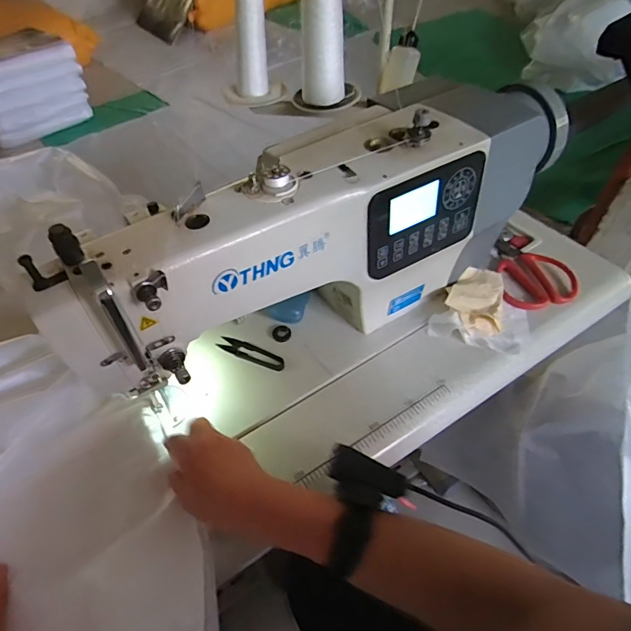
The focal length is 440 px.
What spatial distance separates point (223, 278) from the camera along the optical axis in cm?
38.4

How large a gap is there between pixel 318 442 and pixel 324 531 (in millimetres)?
129

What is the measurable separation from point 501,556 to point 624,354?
1.584 feet

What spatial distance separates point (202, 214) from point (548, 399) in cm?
66.7

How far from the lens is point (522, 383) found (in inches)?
32.02

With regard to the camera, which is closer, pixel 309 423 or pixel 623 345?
pixel 309 423

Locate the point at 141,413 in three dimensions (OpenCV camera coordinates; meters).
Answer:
(-0.207, 0.116, 0.498)

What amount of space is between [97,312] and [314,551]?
26.4 centimetres

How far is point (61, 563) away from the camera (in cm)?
35.8

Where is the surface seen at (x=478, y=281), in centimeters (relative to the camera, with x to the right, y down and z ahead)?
(22.5, -4.7, 63.3)

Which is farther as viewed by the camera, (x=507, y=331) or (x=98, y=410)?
(x=507, y=331)

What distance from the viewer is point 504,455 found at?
0.927 m

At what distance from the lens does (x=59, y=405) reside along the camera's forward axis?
435mm

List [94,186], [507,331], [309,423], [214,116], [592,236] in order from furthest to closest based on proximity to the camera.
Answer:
[214,116] → [94,186] → [592,236] → [507,331] → [309,423]

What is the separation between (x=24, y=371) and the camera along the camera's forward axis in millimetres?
459

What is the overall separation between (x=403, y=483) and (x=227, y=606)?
0.828 meters

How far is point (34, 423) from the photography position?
1.395 feet

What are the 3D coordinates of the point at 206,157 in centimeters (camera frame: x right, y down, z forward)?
(-66.9, -95.3, 263.6)

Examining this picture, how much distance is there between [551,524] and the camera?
792mm

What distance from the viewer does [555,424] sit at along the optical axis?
77.3cm

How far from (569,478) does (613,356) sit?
22.3 centimetres

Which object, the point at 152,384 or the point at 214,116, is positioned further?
the point at 214,116

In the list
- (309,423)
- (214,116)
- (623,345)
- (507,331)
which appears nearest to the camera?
(309,423)
